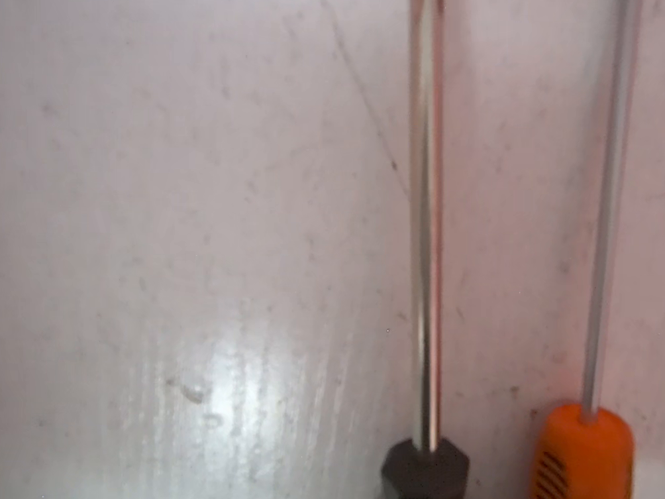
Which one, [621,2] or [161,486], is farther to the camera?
[161,486]

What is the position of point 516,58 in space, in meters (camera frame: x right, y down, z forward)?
(0.028, -0.027, 0.066)

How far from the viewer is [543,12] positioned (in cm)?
6.4

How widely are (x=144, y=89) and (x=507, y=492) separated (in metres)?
0.093

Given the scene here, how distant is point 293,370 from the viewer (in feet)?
0.276

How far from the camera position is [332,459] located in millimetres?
88

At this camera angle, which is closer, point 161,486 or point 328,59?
point 328,59

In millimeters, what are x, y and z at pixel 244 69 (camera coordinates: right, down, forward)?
(-12, -25, 74)

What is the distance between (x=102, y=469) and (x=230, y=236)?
2.03 inches

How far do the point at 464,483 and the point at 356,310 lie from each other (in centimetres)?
3.4

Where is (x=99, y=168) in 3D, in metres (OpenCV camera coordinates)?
(-0.035, -0.011, 0.081)

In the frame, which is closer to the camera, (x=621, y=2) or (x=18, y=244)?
(x=621, y=2)

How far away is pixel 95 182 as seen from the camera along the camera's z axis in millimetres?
82

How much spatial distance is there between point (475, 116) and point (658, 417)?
65 mm

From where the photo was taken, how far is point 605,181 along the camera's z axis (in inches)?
2.64

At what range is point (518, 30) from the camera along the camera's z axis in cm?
6.6

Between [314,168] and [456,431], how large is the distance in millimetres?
53

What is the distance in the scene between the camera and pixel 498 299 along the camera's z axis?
7.5 cm

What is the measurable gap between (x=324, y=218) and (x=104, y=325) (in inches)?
1.66

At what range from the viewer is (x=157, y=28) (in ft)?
0.246

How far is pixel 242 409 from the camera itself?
87 mm
